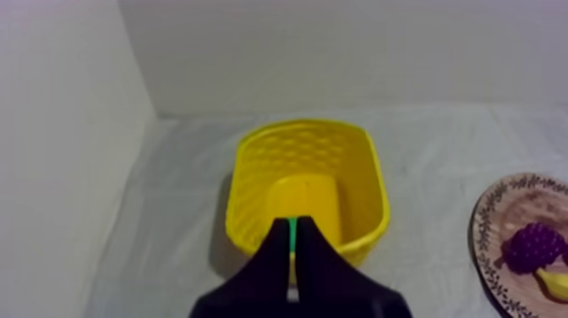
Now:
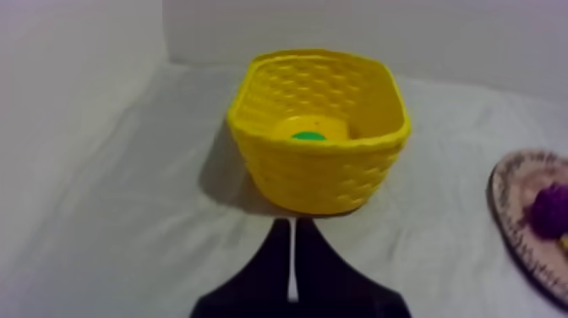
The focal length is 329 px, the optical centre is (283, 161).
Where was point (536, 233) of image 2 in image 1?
[512, 270]
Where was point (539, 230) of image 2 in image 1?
[515, 268]
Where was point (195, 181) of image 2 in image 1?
[206, 261]
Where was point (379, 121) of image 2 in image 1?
[363, 188]
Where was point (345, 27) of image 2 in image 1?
[324, 66]
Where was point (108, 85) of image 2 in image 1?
[105, 169]
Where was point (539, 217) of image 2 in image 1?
[515, 259]
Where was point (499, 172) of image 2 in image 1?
[480, 212]
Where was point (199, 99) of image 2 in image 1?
[193, 163]
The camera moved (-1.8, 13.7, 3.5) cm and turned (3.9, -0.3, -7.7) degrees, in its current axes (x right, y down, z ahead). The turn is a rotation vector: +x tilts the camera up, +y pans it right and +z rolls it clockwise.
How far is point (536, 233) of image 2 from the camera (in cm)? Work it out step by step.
Match in image 1: (512, 270)
Lens distortion: too large to triangulate
Depth by eye: about 32.9 cm
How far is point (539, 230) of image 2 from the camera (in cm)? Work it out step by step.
Match in image 1: (515, 268)
Lens distortion: too large to triangulate
Depth by eye: about 32.7 cm
